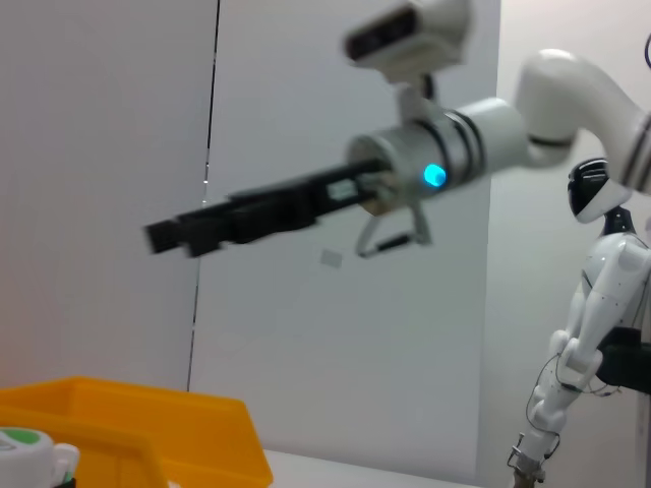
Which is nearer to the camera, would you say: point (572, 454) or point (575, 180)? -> Looks like point (575, 180).
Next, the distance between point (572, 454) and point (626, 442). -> I get 0.20 metres.
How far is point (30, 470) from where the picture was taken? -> Estimated at 0.18 metres.
